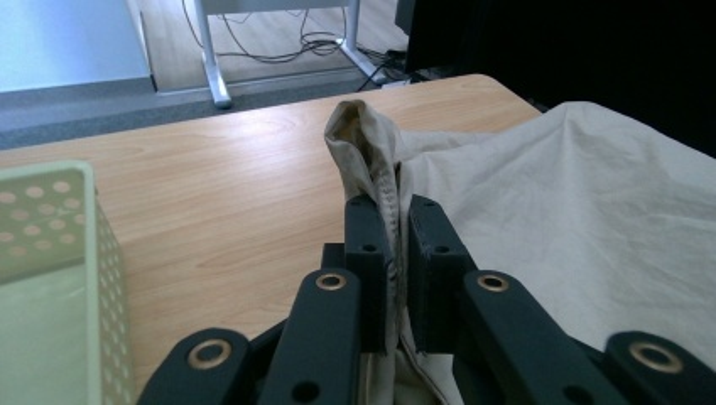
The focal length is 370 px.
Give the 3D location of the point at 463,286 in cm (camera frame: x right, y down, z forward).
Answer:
(2.0, 1.6, 7.0)

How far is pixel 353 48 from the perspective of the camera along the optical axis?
6.686ft

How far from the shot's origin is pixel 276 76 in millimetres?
1834

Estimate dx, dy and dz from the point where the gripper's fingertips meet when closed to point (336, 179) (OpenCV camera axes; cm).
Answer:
(-3.2, -3.1, 26.8)

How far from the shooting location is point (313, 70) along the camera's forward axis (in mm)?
1912

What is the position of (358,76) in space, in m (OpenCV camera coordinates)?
(0.004, -0.654, 1.902)

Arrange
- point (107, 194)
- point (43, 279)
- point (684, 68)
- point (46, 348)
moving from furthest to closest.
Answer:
point (684, 68), point (107, 194), point (43, 279), point (46, 348)

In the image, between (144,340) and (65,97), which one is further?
(65,97)

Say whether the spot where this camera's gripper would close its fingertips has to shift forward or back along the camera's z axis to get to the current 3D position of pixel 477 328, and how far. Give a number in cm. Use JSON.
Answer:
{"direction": "back", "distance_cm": 5.0}

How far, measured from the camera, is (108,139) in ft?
1.30

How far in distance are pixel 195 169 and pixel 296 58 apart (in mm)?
1788

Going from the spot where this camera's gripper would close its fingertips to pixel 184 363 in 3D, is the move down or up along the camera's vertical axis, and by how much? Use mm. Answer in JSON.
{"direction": "down", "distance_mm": 16}

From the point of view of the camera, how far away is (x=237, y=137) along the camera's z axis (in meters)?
0.42

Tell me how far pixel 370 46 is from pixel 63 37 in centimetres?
146.7

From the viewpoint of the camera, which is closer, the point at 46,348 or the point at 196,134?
the point at 46,348

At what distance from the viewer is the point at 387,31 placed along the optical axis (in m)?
2.37

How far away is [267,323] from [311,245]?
78mm

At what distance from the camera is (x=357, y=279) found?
0.07 meters

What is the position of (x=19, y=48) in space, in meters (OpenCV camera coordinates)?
(-1.231, -0.563, 1.327)

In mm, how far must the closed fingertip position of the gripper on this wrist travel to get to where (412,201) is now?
14

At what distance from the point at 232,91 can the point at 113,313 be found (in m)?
1.64

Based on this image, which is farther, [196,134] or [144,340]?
[196,134]

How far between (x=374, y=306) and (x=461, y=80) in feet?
1.82

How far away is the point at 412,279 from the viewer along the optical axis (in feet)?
0.29

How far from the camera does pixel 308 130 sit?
44.1 centimetres

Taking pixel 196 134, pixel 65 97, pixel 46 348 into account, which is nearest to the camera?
pixel 46 348

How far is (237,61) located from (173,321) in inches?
75.30
